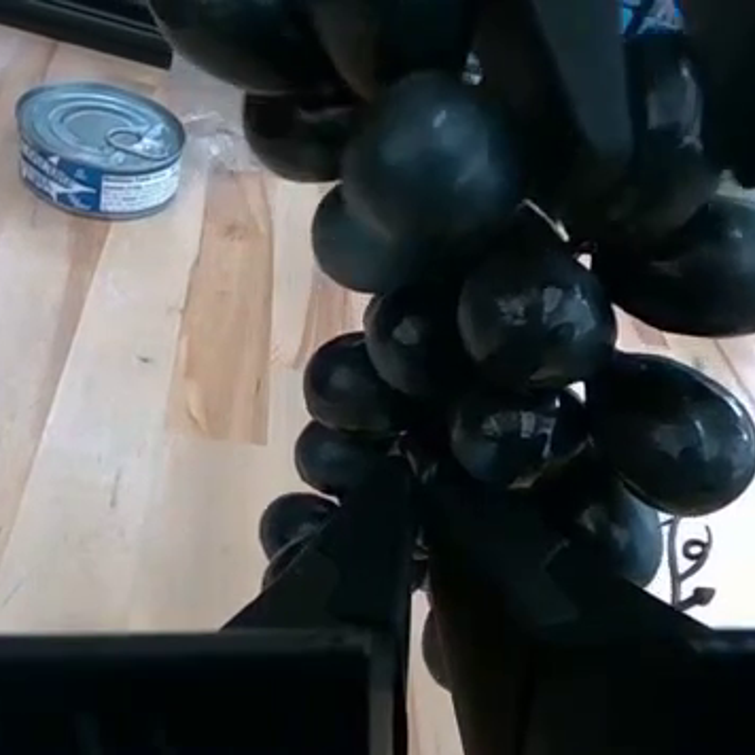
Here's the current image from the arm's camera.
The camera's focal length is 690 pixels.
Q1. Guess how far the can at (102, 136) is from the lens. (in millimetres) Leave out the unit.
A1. 358

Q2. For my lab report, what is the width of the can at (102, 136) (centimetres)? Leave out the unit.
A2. 7.8

